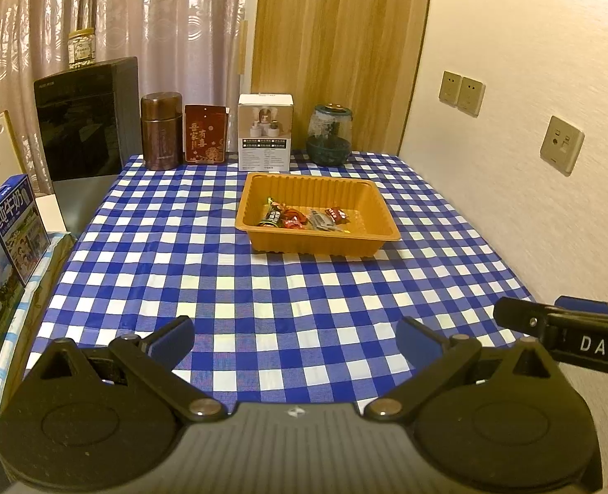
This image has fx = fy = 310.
1. What distance separates pixel 421,124 from the camera? No need to be exact.
I'd say 0.85 m.
2. i need the depth for the distant orange plastic tray @ 380,205
No need to be exact.
Around 0.58 m.
3. what is distance of the blue-and-white checked desk @ 287,288 to the camera
No need to be exact.
0.47 m from the camera.
4. In this photo, does pixel 347,43 lie less than 0.3 m from the point the shot was taken from? Return a boolean.
false
5. Which of the two, pixel 262,268 or pixel 101,166, is further from the camera?
Pixel 101,166, I'd say.
6. Do you think pixel 209,257 or pixel 280,345 is closer to the camera?
Pixel 280,345, it seems.
7. Judging from the image, how far is pixel 262,268 from the blue-and-white checked desk @ 287,288? No need to be exact.
That's roughly 0.06 m.
8. Say the depth of pixel 77,29. No need to be exact.
Its depth is about 0.96 m.
